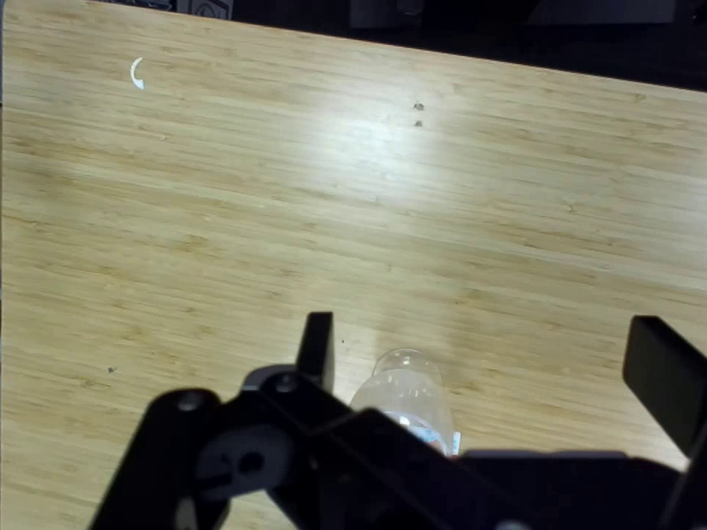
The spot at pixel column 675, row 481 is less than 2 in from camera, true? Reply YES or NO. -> NO
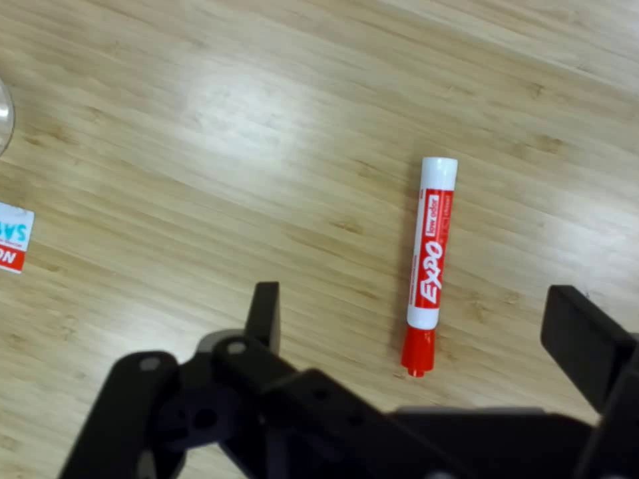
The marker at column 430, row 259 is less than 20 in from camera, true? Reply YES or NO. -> YES
